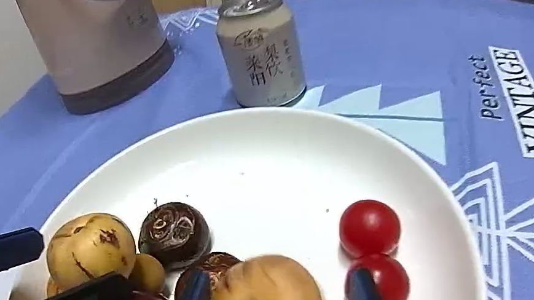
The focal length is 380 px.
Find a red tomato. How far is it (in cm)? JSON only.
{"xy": [368, 225], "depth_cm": 17.7}
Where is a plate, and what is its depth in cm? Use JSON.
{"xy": [272, 177], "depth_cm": 24.7}
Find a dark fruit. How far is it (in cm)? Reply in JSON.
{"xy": [173, 236], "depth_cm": 19.9}
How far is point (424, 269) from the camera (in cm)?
17.3
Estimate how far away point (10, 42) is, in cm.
106.9
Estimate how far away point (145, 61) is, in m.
0.397
